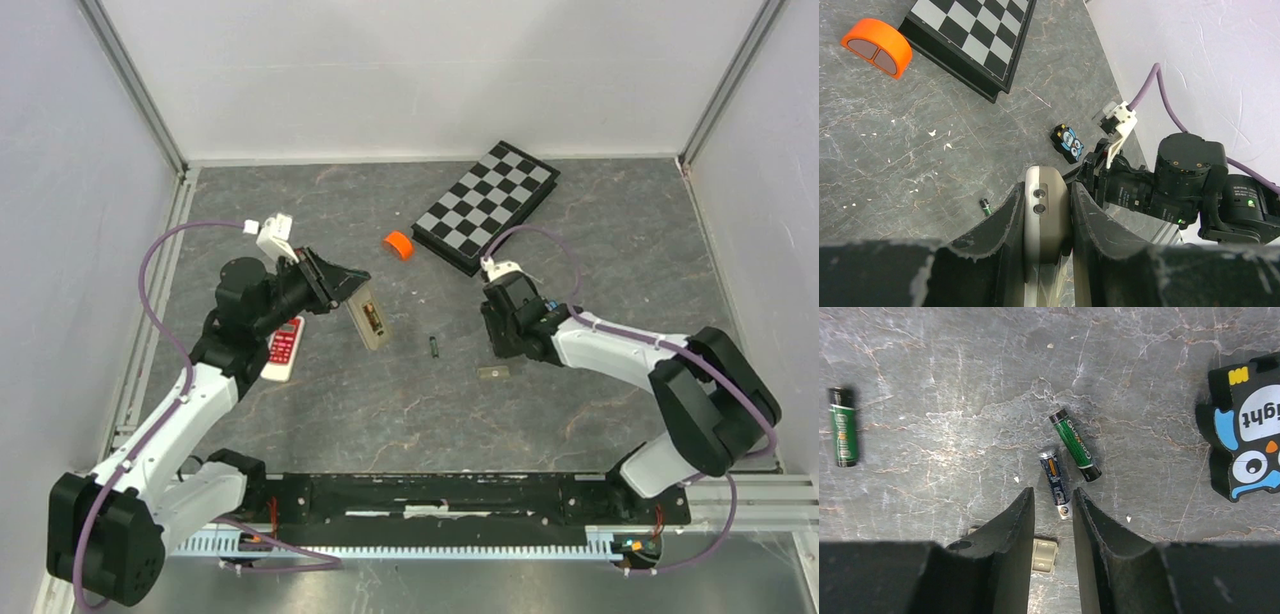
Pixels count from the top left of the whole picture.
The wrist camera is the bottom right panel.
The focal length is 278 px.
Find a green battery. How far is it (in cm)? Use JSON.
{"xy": [1075, 444], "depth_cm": 14.7}
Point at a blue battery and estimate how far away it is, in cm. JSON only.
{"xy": [1055, 482], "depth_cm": 15.2}
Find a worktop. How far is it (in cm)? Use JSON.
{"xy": [946, 364], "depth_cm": 14.5}
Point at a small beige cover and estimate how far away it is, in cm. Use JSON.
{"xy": [1042, 553], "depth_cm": 17.4}
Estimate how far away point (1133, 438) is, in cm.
15.5
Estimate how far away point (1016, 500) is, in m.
0.123
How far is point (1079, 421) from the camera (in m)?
0.152
